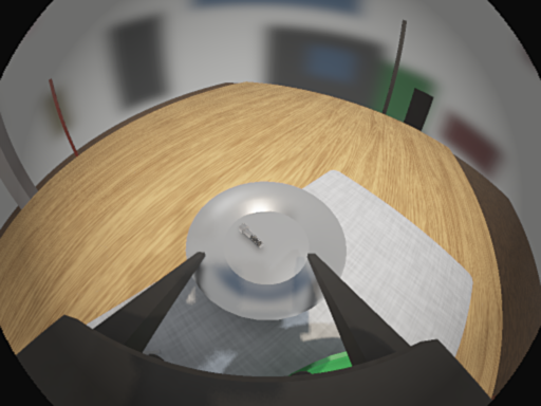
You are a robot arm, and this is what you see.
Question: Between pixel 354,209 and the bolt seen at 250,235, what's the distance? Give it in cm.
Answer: 12.9 cm.

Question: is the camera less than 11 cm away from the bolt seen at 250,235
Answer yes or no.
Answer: No.

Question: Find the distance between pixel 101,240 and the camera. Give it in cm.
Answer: 15.8 cm.

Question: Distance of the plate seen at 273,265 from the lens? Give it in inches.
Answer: 6.0 in.

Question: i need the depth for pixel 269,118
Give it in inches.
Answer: 15.7 in.

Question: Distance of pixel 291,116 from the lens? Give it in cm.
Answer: 41.7 cm.

